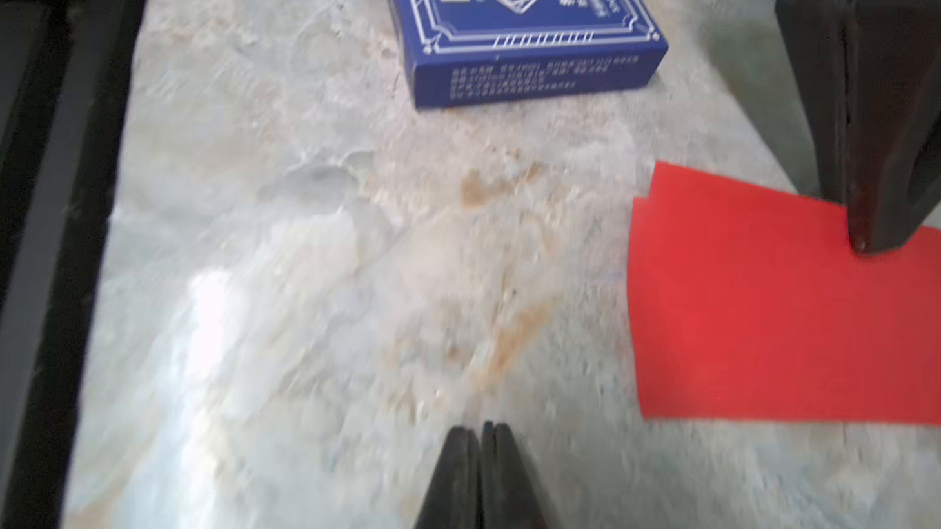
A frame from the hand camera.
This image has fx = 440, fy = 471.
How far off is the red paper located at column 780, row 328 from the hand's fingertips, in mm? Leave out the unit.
96
